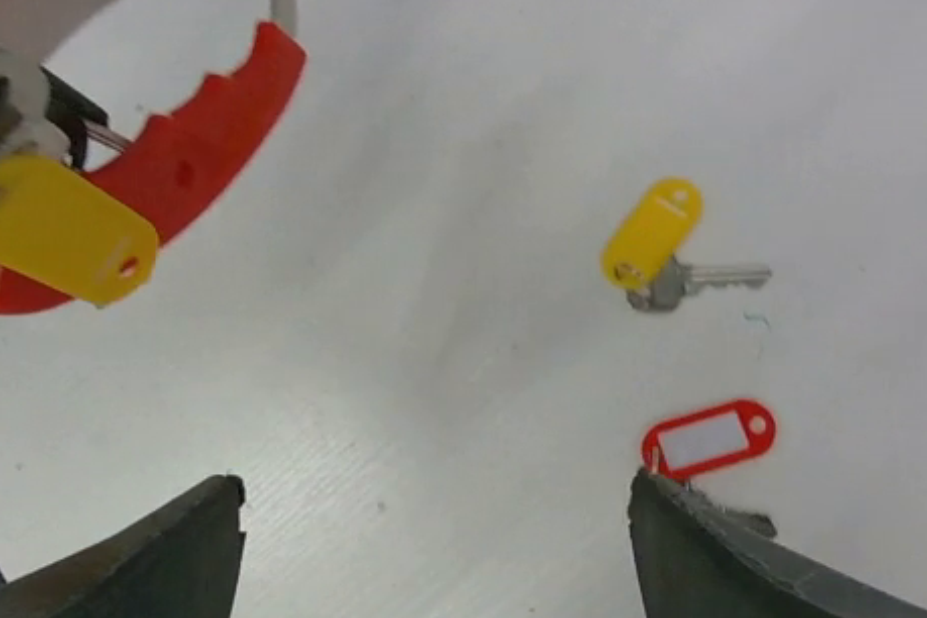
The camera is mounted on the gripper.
Question: Considering only the vertical axis of the image, is the red-tagged key located at (709, 439) down or up from the yellow-tagged key located at (45, 225)?
Answer: down

Question: Can you tell me if the red-tagged key located at (709, 439) is right or left of the yellow-tagged key located at (45, 225) in this shot?
Answer: right

Question: Would a robot that picked up the yellow-tagged key located at (45, 225) and carried it to the red-tagged key located at (709, 439) need to move it farther from the camera or closer to the camera?
Answer: farther

Question: In the robot's view, is the red-tagged key located at (709, 439) wider than 0.4 in? Yes or no?
Answer: Yes

